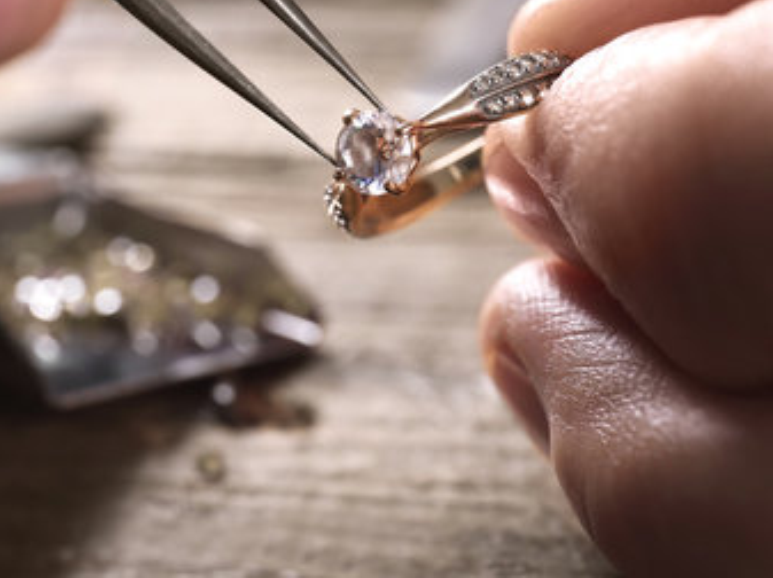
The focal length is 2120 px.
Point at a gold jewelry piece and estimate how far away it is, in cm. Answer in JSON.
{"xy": [402, 143], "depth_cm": 13.5}
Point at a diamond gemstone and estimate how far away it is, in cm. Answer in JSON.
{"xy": [375, 152], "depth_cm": 13.5}
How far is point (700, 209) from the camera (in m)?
0.115
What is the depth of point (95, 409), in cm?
15.9
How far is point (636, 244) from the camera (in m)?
0.119
